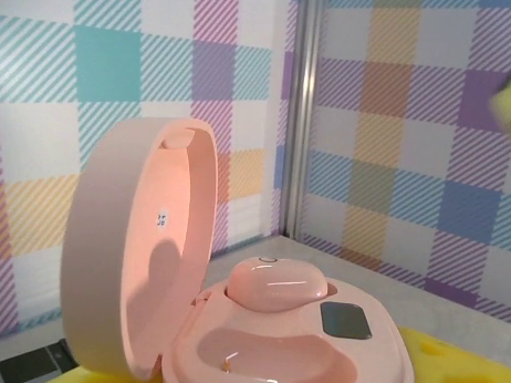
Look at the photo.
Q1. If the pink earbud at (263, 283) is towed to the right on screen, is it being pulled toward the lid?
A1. No

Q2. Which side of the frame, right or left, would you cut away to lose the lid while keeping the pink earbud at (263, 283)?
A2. Left

